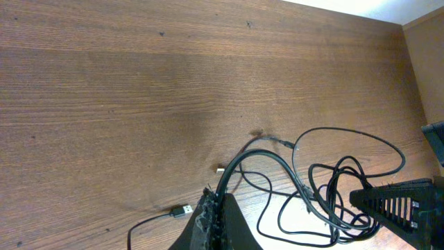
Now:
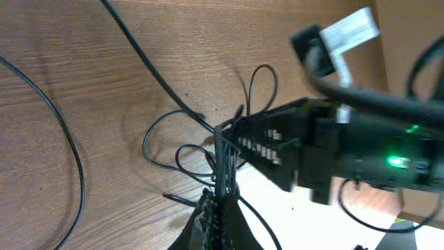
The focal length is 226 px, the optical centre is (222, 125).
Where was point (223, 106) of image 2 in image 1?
[267, 128]
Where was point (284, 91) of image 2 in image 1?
[317, 121]
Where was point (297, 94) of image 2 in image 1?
[329, 125]
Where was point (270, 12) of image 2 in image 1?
[307, 60]
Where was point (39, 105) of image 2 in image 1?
[154, 114]
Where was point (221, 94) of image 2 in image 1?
[266, 118]
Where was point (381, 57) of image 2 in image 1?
[418, 99]
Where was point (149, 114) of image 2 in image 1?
[215, 127]
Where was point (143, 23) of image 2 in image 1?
[216, 67]
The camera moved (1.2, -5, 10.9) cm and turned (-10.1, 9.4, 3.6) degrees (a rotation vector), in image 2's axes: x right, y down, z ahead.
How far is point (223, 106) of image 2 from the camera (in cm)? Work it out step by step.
In image 1: (267, 128)
Lens distortion: small
Corrected for the turn = (267, 128) rotated by (10.1, -9.4, -3.6) degrees = (228, 86)
Shift in y = 86 − 106 = -20 px
Pixels from centre = 86 − 125 = -39 px
Depth = (focal length × move down − pixels from centre × move ahead) ÷ shift = (226 × (-5) − (-39) × 10.9) ÷ (-20) = (-1130 − (-425.1)) ÷ (-20) = -704.9 ÷ (-20) = 35.2 cm
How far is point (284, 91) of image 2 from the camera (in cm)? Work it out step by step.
In image 1: (317, 121)
Lens distortion: small
Corrected for the turn = (317, 121) rotated by (10.1, -9.4, -3.6) degrees = (276, 77)
Shift in y = 77 − 91 = -14 px
Pixels from centre = 77 − 125 = -48 px
Depth = (focal length × move down − pixels from centre × move ahead) ÷ shift = (226 × (-5) − (-48) × 10.9) ÷ (-14) = (-1130 − (-523.2)) ÷ (-14) = -606.8 ÷ (-14) = 43.3 cm
